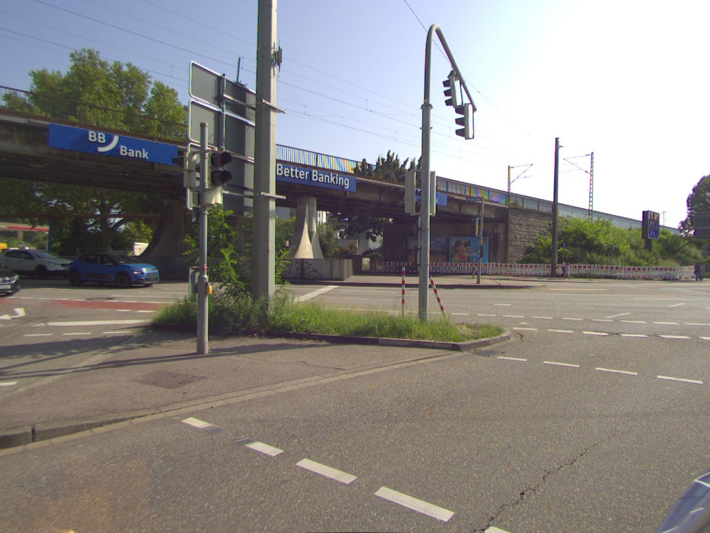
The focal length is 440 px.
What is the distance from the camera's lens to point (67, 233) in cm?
5688

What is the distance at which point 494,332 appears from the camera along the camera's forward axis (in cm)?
839

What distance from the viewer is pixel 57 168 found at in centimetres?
2144

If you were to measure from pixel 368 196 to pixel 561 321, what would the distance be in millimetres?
21292

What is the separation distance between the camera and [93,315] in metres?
10.9

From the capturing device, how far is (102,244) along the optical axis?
5327 cm

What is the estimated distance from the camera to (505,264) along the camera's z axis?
1543 inches

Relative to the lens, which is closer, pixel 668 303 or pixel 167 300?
pixel 167 300

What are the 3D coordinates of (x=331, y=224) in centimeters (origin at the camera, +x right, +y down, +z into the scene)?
(-269, -455, 5003)

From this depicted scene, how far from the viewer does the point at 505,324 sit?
902cm

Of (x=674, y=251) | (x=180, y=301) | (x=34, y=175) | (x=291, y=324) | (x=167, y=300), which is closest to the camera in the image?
(x=291, y=324)

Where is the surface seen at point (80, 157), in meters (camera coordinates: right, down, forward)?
(-11.97, -4.59, 19.14)

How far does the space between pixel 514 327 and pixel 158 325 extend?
7.44 m

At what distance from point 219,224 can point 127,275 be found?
12952mm

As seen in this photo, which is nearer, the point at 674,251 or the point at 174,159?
the point at 174,159

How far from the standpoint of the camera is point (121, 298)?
48.2ft

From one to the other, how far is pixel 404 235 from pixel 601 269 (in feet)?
56.7

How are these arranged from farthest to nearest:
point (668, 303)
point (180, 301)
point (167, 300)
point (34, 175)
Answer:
point (34, 175), point (668, 303), point (167, 300), point (180, 301)

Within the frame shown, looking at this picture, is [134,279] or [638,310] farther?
[134,279]

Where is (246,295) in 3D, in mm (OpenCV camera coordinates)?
(-2262, 579, 9189)

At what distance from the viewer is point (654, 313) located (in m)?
11.8

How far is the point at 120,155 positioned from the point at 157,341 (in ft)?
47.0

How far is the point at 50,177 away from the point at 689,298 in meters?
29.7
